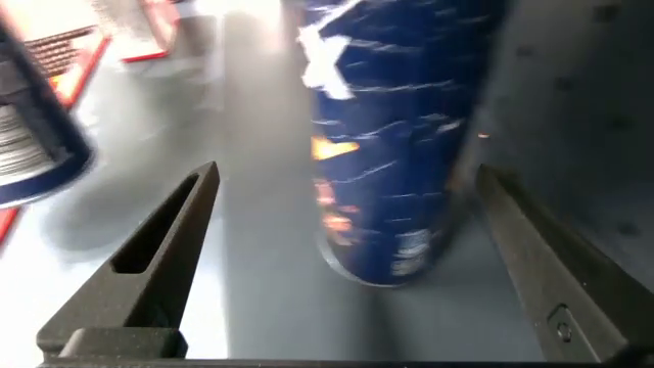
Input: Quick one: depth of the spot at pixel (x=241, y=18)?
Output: 39.6 cm, roughly.
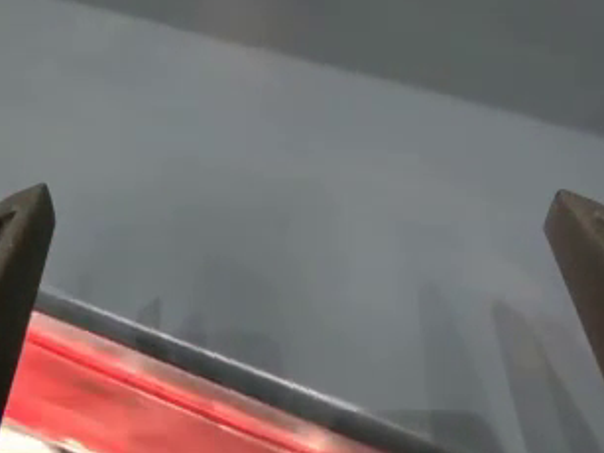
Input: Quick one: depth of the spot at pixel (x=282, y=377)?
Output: 19.1 cm, roughly.
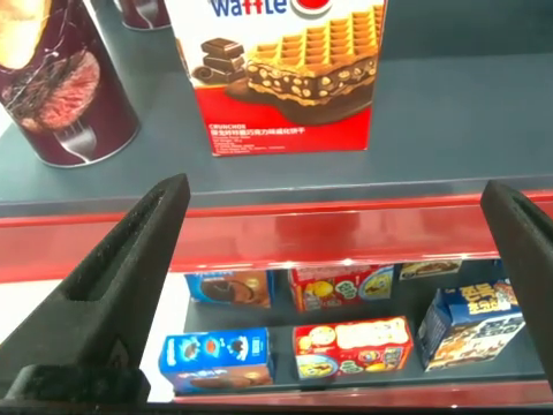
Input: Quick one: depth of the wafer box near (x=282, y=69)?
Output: 19.3 cm, roughly.
